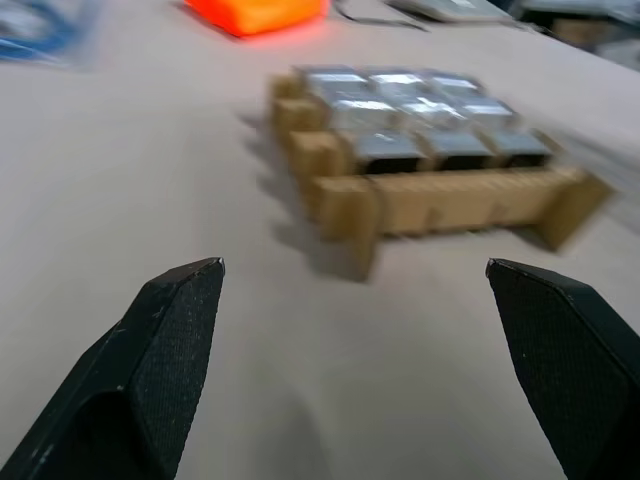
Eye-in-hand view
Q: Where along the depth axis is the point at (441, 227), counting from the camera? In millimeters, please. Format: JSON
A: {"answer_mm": 236}
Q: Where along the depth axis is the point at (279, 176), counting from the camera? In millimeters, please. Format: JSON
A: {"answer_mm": 262}
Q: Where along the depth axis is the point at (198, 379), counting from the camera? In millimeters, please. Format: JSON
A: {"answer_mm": 82}
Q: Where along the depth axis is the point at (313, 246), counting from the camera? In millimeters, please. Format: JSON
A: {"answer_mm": 214}
